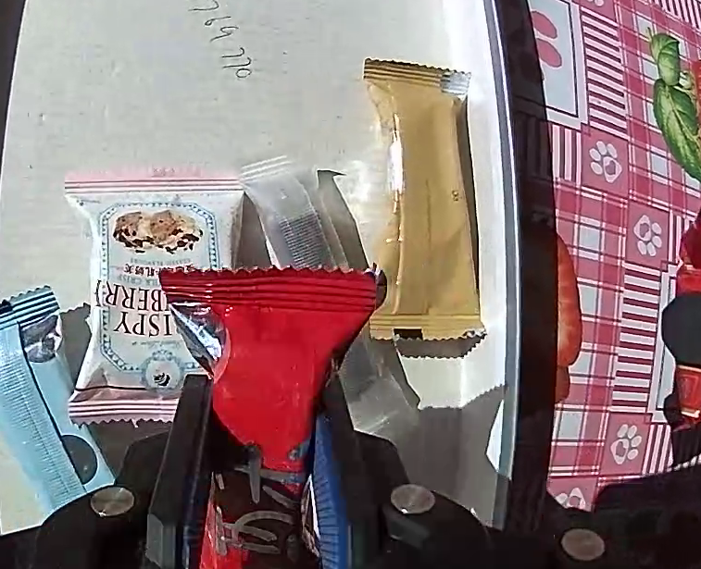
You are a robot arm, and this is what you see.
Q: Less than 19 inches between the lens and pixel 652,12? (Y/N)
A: Y
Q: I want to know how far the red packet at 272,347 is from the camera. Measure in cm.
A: Estimated at 10.5 centimeters.
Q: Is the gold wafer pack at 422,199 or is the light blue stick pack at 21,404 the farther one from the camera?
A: Farther: the gold wafer pack
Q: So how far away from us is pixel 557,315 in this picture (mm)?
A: Its depth is about 222 millimeters.
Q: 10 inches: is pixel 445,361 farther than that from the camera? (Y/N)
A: N
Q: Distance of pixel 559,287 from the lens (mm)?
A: Maybe 223 millimeters.
